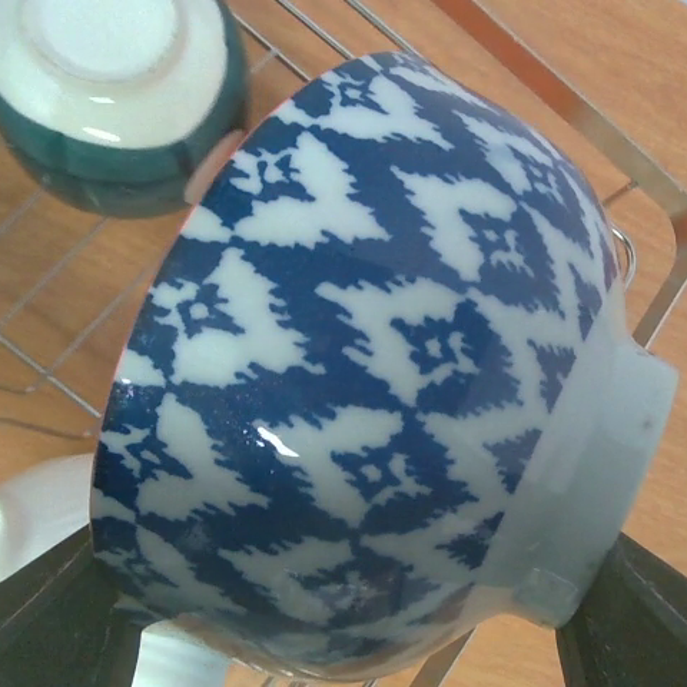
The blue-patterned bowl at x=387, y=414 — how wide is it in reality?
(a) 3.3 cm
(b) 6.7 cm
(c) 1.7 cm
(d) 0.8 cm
b
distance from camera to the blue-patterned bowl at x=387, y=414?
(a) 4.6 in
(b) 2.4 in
b
